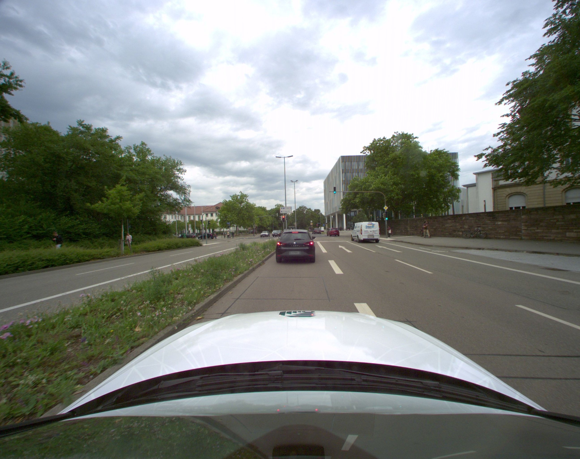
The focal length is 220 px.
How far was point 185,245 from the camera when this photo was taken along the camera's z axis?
22509 mm

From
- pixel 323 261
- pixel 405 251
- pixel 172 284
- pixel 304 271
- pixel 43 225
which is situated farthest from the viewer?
pixel 43 225

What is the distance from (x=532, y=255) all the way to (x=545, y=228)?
6782mm

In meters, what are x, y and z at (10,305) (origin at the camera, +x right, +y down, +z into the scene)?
(-6.47, 1.74, 4.95)

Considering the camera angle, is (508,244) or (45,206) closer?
(508,244)

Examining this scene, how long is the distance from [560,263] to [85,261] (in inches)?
898

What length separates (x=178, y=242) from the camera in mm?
21124

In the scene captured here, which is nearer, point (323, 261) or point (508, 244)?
point (323, 261)

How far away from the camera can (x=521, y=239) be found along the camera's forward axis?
1544 cm

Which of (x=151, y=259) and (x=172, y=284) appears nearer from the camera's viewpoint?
(x=172, y=284)

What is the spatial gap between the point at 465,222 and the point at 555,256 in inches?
450

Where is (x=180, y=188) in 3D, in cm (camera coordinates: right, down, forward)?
(-2029, -704, 3888)

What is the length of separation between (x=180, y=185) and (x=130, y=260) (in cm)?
3030

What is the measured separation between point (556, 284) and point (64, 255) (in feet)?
64.9

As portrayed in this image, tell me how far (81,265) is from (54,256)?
4.15ft

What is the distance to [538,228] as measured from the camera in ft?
48.1

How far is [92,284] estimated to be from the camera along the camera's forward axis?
6.88 m

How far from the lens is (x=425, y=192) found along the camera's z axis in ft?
108

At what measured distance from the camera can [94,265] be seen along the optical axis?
1196 centimetres

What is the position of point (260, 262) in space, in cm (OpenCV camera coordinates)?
(-142, 140, 902)

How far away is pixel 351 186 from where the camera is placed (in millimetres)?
32354

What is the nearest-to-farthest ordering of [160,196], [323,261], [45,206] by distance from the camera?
[323,261] → [45,206] → [160,196]

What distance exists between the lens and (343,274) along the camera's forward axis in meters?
7.06
